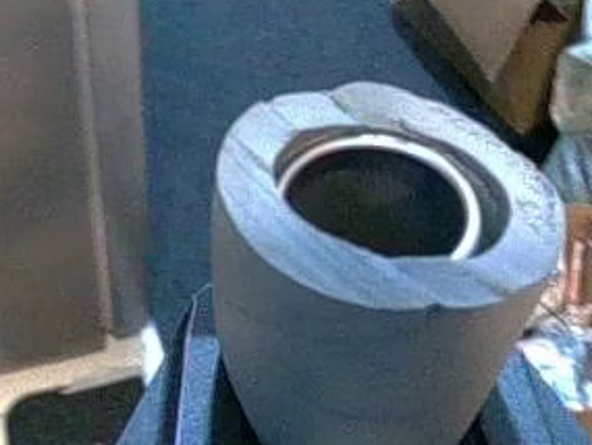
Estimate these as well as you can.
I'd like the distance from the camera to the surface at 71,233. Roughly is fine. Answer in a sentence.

It's 933 millimeters away.

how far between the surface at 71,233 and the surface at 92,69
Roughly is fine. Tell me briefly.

219 millimeters

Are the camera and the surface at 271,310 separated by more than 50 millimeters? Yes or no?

yes

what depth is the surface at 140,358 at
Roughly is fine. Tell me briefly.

Maybe 1094 millimeters.

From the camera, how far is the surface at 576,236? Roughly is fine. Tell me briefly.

Around 1111 millimeters.

